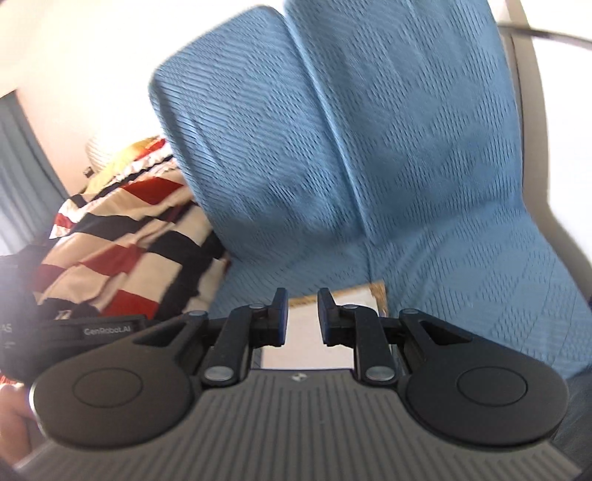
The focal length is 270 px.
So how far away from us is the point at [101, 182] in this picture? about 145.0 cm
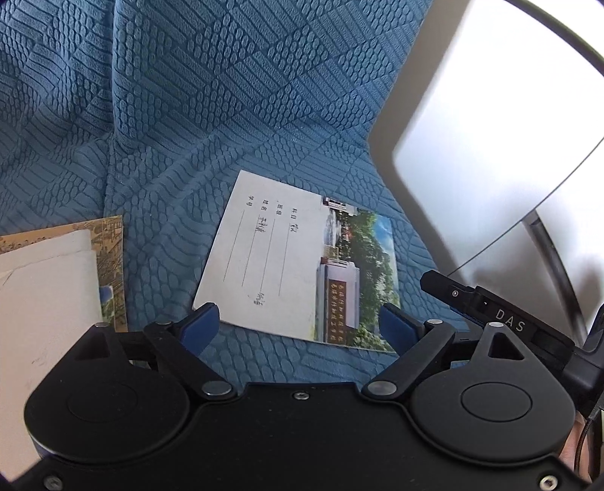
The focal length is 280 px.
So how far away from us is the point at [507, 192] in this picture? about 31.7 cm
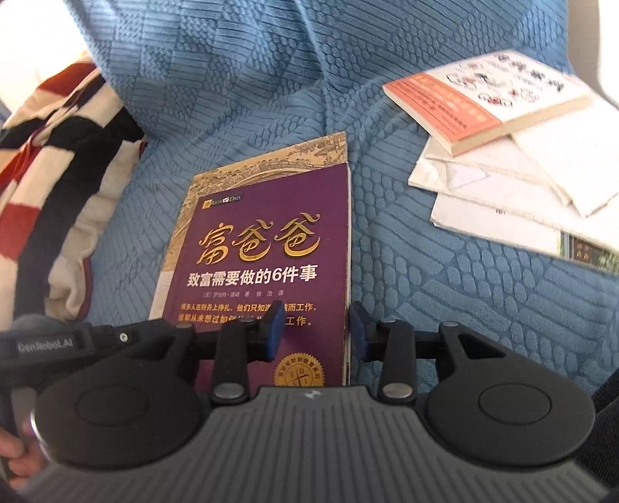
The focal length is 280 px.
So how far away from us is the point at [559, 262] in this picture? about 14.0 cm
